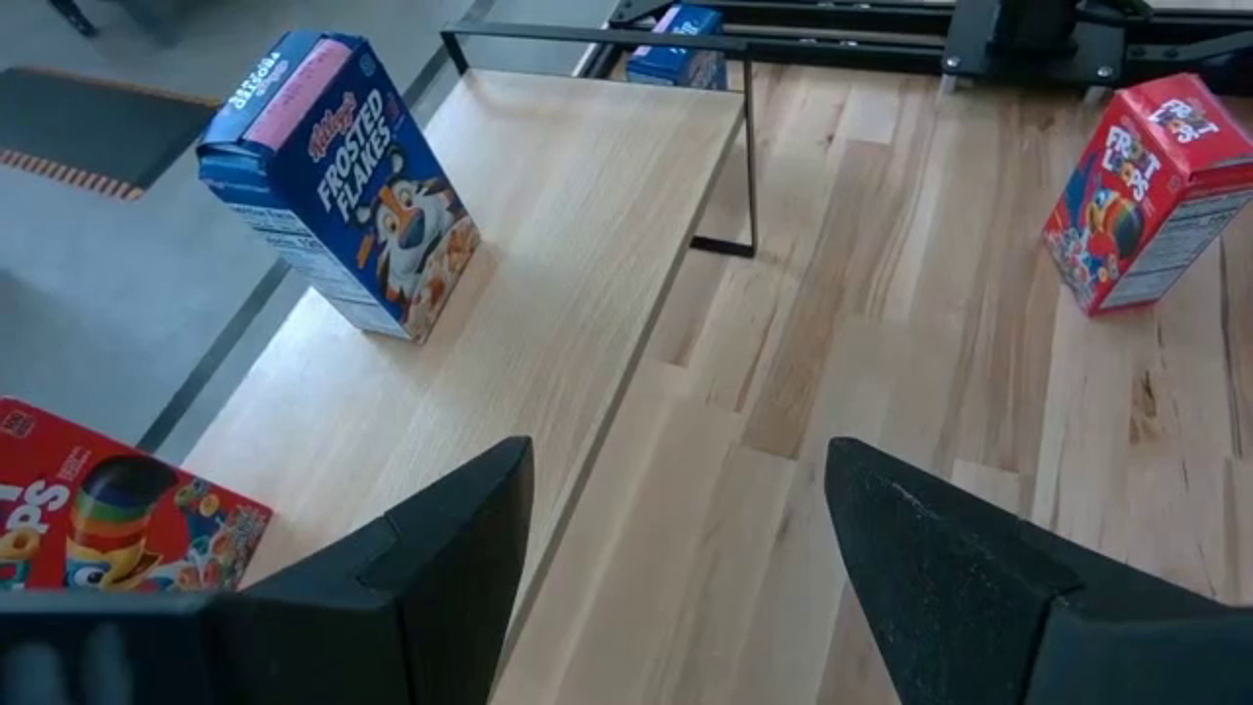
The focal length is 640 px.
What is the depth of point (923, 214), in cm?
47.7
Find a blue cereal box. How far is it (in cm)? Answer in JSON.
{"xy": [320, 165], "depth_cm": 23.7}
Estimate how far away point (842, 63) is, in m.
0.57
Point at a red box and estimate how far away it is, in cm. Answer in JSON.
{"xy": [1160, 188], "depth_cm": 32.9}
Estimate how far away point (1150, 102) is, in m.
0.33
